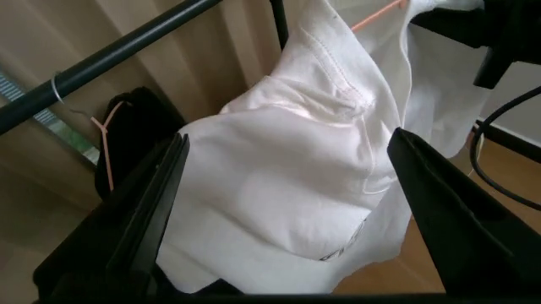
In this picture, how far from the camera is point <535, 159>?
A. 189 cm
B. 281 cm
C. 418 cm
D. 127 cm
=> D
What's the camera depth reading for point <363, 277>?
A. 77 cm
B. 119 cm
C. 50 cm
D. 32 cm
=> B
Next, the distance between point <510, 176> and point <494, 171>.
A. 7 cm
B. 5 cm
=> A
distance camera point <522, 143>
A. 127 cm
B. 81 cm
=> A
